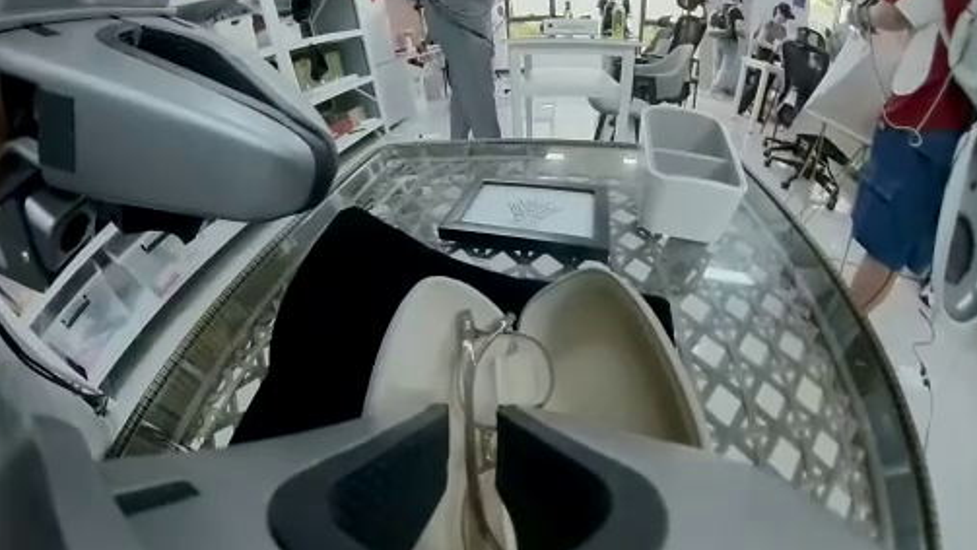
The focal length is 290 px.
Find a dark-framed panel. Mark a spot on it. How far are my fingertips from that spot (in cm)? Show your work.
Where the fingertips would meet: at (455, 401), depth ≈ 10.7 cm
Dark-framed panel: at (525, 216), depth ≈ 27.6 cm
Forward = object depth − fingertip depth = 27.6 − 10.7 = 16.9 cm
Right of the fingertips ≈ 5.7 cm
Down from the fingertips ≈ -9.9 cm
Straight-line distance = √(forward² + right² + down²) = √(16.9² + 5.7² + (-9.9)²) = 20.4 cm
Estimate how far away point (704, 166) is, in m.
0.235
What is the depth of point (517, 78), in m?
1.194
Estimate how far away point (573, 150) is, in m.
0.408
